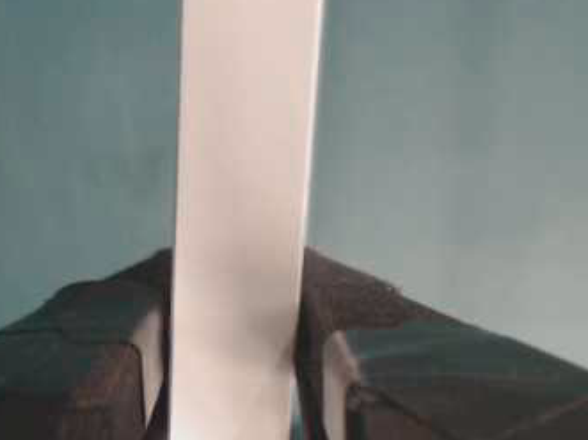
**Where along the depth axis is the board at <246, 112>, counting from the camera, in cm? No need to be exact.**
The board at <246, 112> sits about 12 centimetres away.

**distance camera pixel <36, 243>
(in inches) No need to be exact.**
It's about 15 inches away.

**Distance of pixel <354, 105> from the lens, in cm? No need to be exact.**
I'd say 38 centimetres.

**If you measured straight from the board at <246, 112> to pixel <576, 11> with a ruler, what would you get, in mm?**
Just about 268 millimetres.

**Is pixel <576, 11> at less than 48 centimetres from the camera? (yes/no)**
yes

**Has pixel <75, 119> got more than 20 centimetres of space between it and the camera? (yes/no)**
yes

